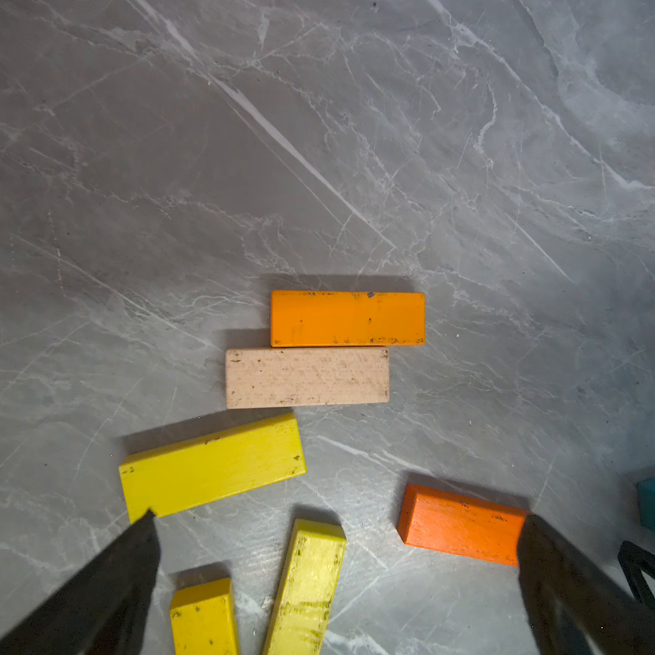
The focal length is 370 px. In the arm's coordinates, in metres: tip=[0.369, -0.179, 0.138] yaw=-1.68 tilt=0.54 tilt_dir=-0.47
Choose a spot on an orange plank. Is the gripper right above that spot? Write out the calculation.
Orange plank: at (314, 316)
Spot straight below the gripper: (300, 433)
Offset right in the image ≈ 0.008 m
Offset up in the image ≈ 0.059 m
Image right, in the arm's axes = (cos(yaw), sin(yaw)) = (cos(-1.68), sin(-1.68)) = (-0.109, -0.994)
Image up, in the arm's axes = (-sin(yaw), cos(yaw)) = (0.994, -0.109)
Move = offset right × image right + offset up × image up = 0.008 × (-0.109, -0.994) + 0.059 × (0.994, -0.109) = (0.058, -0.014) m
Goal = tip + move = (0.369, -0.179) + (0.058, -0.014) = (0.427, -0.193) m
Distance to move = √(0.058² + (-0.014)²) = 0.060 m
Lined up (within 0.02 m)? 0.060 ≥ 0.02, so no
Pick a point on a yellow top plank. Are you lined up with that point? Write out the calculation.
Yellow top plank: at (196, 472)
Spot straight below the gripper: (300, 433)
Offset right in the image ≈ -0.053 m
Offset up in the image ≈ -0.016 m
Image right, in the arm's axes = (cos(yaw), sin(yaw)) = (cos(-1.68), sin(-1.68)) = (-0.109, -0.994)
Image up, in the arm's axes = (-sin(yaw), cos(yaw)) = (0.994, -0.109)
Move = offset right × image right + offset up × image up = -0.053 × (-0.109, -0.994) + (-0.016) × (0.994, -0.109) = (-0.010, 0.054) m
Goal = tip + move = (0.369, -0.179) + (-0.010, 0.054) = (0.359, -0.125) m
Distance to move = √((-0.010)² + 0.054²) = 0.055 m
Lined up (within 0.02 m)? 0.055 ≥ 0.02, so no
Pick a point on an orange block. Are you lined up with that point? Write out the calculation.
Orange block: at (447, 522)
Spot straight below the gripper: (300, 433)
Offset right in the image ≈ 0.085 m
Offset up in the image ≈ -0.052 m
Image right, in the arm's axes = (cos(yaw), sin(yaw)) = (cos(-1.68), sin(-1.68)) = (-0.109, -0.994)
Image up, in the arm's axes = (-sin(yaw), cos(yaw)) = (0.994, -0.109)
Move = offset right × image right + offset up × image up = 0.085 × (-0.109, -0.994) + (-0.052) × (0.994, -0.109) = (-0.061, -0.079) m
Goal = tip + move = (0.369, -0.179) + (-0.061, -0.079) = (0.308, -0.258) m
Distance to move = √((-0.061)² + (-0.079)²) = 0.100 m
Lined up (within 0.02 m)? 0.100 ≥ 0.02, so no
